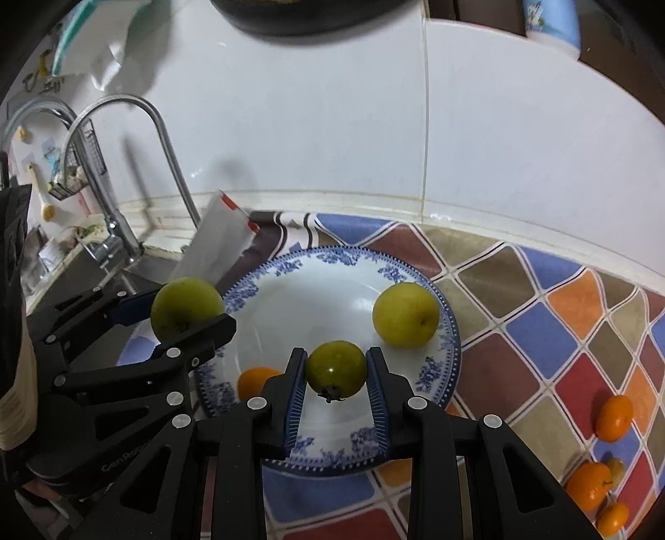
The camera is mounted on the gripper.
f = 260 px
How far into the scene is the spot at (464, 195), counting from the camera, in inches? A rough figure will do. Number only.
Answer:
9
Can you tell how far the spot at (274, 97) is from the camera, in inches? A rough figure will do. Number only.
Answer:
8
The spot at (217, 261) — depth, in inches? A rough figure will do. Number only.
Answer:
11
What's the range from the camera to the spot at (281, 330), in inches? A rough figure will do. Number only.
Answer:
9
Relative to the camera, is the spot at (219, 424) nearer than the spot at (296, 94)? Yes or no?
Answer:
yes
